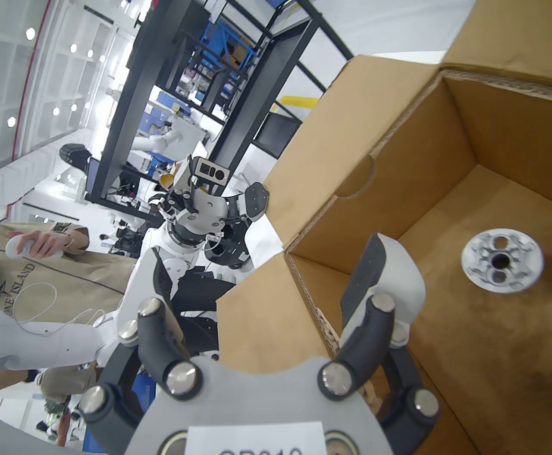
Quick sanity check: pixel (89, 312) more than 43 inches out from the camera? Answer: no
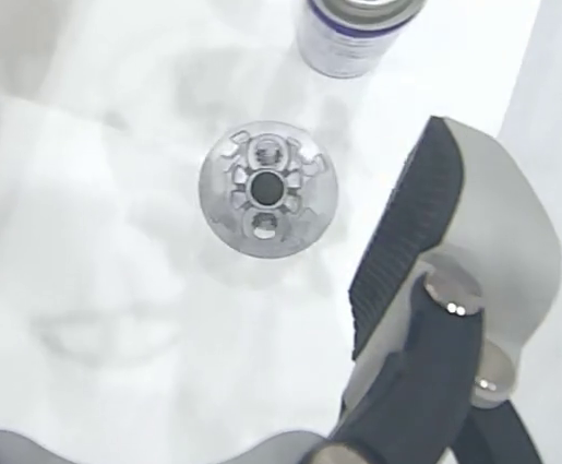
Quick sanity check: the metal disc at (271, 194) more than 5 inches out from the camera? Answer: yes
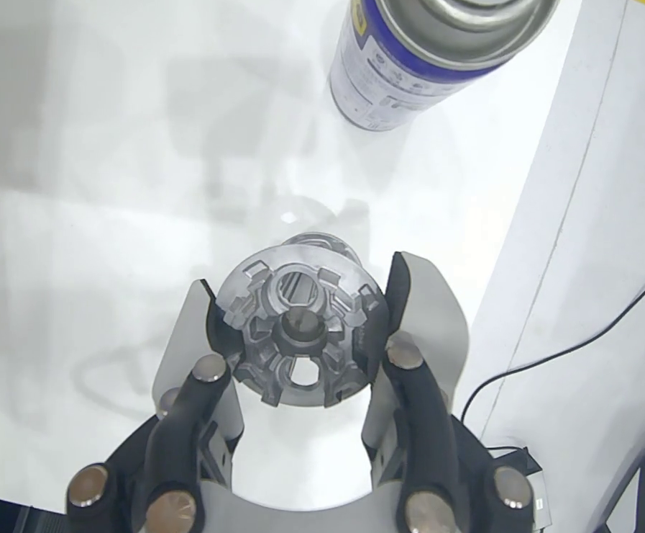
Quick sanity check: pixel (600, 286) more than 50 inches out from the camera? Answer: no
